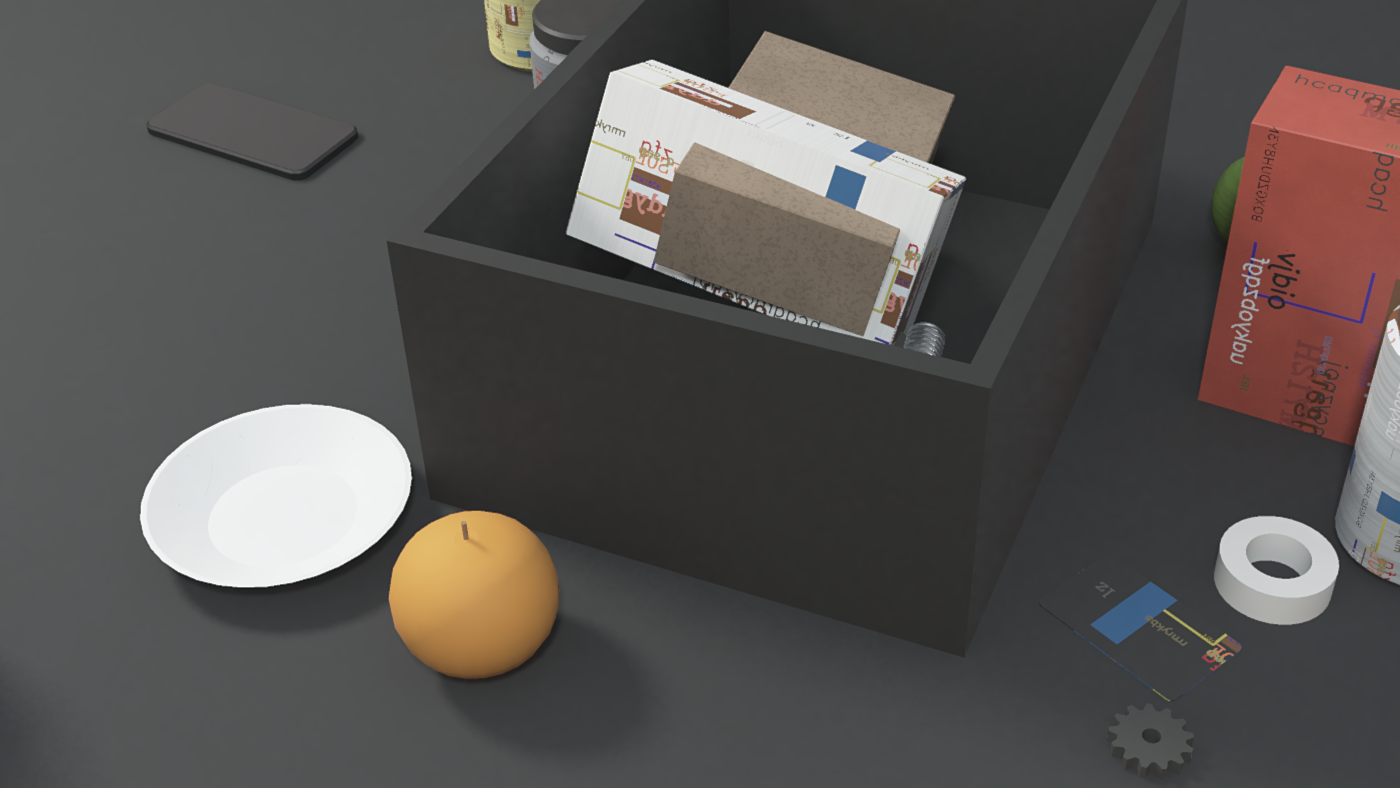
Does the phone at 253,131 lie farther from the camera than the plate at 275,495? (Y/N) Y.
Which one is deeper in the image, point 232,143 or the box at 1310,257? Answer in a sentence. In this photo, of the box at 1310,257 and point 232,143, the more distant one is point 232,143.
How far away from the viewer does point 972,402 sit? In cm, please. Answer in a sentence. From where the picture was taken, point 972,402 is about 78.1 cm away.
